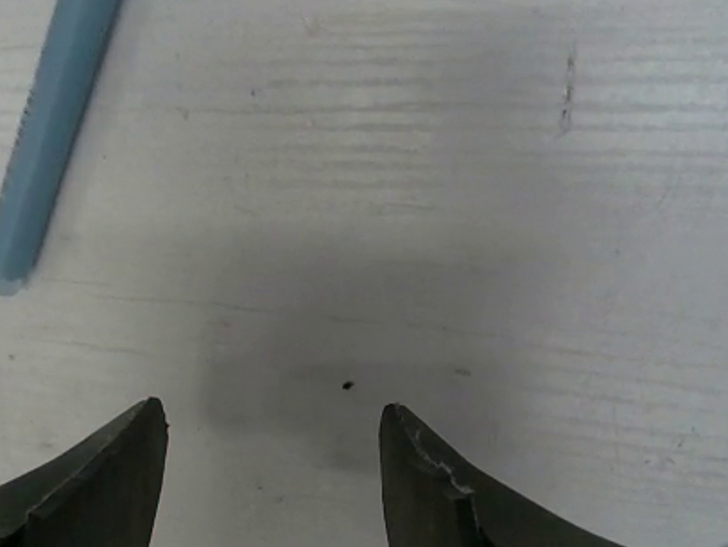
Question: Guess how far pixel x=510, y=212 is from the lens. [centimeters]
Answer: About 15 cm from the camera.

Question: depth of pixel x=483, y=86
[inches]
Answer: Roughly 6 in.

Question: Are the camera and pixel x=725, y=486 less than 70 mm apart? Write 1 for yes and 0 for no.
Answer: 0

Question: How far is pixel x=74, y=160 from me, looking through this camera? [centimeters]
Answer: Around 16 cm.

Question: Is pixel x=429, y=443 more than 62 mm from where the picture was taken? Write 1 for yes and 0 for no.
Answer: 1

